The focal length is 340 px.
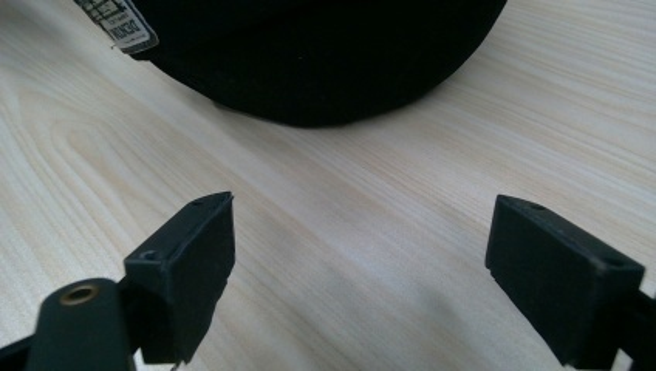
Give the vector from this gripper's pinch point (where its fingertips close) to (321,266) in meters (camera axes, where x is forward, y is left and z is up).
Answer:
(0.016, 0.011, -0.022)

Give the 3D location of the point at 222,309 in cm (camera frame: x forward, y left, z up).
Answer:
(12.0, 3.8, -4.4)

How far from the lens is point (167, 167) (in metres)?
0.157

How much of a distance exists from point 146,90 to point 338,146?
0.116 meters

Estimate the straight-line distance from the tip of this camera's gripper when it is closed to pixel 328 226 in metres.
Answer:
0.028

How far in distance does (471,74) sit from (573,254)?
14.6 centimetres

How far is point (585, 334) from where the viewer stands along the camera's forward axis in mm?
65

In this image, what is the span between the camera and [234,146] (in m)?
0.163

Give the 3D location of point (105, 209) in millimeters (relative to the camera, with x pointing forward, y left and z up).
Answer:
(146, 96, -10)

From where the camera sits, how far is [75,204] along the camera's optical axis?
0.484 ft

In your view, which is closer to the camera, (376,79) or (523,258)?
(523,258)

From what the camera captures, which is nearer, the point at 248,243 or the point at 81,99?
the point at 248,243

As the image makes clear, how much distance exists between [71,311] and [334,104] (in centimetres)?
12.0

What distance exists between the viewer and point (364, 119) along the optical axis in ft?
0.555

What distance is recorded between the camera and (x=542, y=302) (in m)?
0.075

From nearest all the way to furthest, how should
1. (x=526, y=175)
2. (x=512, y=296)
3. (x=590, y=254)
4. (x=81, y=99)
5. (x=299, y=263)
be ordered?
1. (x=590, y=254)
2. (x=512, y=296)
3. (x=299, y=263)
4. (x=526, y=175)
5. (x=81, y=99)

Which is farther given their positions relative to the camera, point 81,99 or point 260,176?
point 81,99

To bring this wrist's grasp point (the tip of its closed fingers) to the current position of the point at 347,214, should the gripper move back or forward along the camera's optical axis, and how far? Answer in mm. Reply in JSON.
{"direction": "forward", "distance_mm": 28}

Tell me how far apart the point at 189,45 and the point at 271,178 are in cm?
6.3

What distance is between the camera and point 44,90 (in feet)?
0.627

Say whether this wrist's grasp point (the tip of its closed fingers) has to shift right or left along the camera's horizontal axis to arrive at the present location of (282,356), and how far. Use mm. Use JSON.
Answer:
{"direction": "left", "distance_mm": 24}

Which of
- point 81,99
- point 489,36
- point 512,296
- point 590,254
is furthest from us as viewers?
point 489,36

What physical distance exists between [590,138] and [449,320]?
118 mm

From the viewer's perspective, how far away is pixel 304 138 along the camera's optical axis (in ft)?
0.537

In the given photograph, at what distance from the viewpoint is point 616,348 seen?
0.064m

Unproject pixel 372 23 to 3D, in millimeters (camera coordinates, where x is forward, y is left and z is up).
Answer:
(120, -16, 59)

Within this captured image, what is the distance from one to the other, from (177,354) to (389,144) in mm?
124
